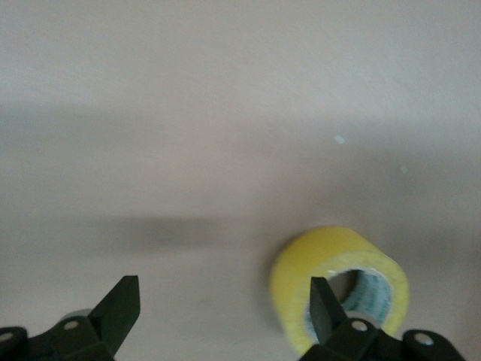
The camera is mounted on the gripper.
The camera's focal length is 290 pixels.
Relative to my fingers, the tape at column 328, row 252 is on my right.
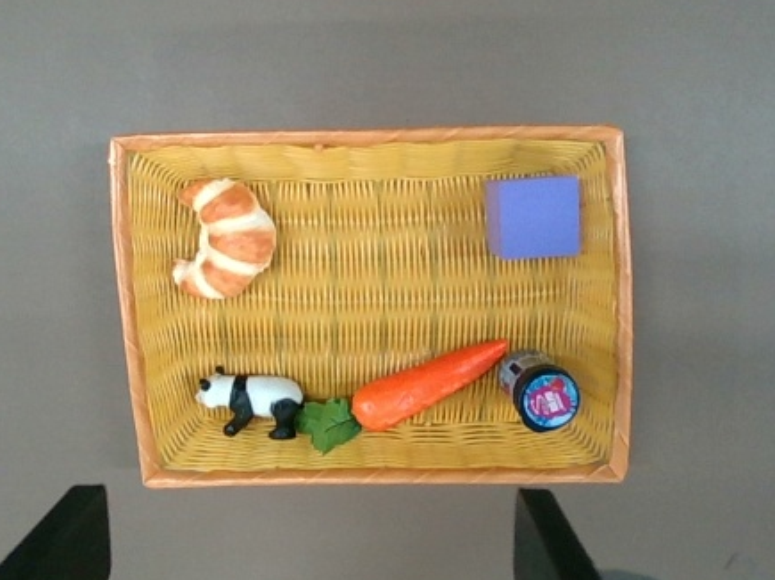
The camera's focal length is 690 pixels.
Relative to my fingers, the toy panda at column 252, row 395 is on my left.
